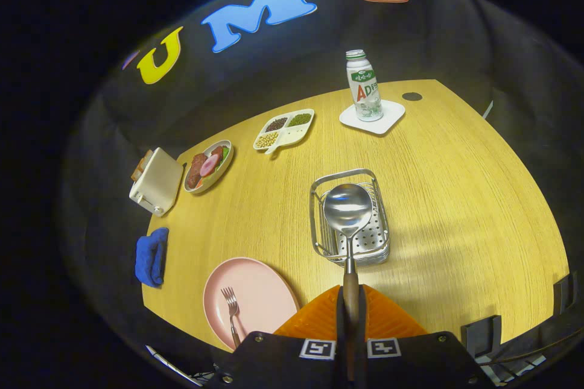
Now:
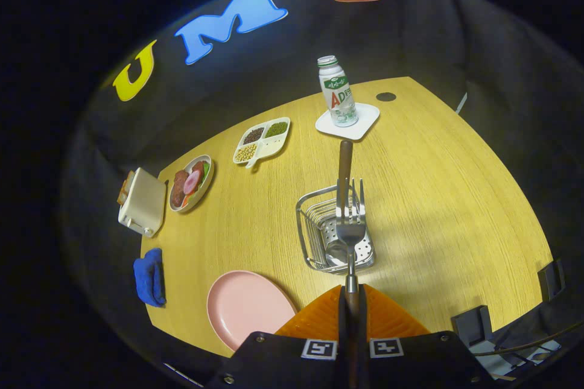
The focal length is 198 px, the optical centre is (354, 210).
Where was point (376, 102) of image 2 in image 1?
[402, 100]
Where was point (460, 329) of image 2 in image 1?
[468, 339]
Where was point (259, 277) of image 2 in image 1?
[263, 265]
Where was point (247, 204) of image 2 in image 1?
[261, 191]
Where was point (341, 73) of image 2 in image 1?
[368, 67]
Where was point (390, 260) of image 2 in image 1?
[404, 257]
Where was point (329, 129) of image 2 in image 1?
[352, 122]
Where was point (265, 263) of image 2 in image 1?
[271, 250]
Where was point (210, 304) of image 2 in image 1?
[208, 290]
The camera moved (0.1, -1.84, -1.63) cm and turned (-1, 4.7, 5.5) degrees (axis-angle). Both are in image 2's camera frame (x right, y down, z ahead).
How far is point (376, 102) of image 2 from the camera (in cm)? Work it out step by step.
In image 1: (402, 100)
Lens distortion: too large to triangulate
Estimated depth ~ 45.0 cm
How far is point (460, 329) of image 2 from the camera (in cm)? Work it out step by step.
In image 1: (468, 339)
Lens distortion: too large to triangulate
Estimated depth ~ 18.1 cm
